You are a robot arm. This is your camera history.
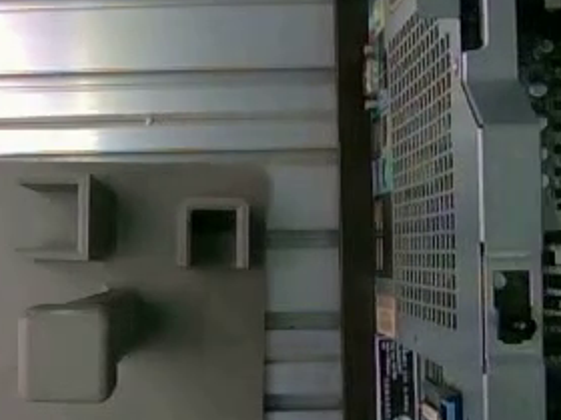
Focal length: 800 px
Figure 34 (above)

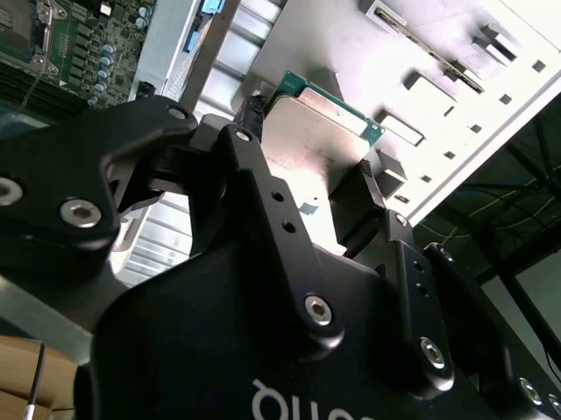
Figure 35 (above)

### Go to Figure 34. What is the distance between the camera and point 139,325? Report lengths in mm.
Roughly 376 mm from the viewpoint.

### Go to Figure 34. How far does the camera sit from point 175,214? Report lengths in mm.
Its depth is about 379 mm.

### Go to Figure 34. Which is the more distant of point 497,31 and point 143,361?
It's point 143,361.

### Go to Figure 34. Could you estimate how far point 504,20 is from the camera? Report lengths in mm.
Roughly 241 mm.

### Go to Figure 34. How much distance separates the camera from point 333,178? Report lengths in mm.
Approximately 391 mm.

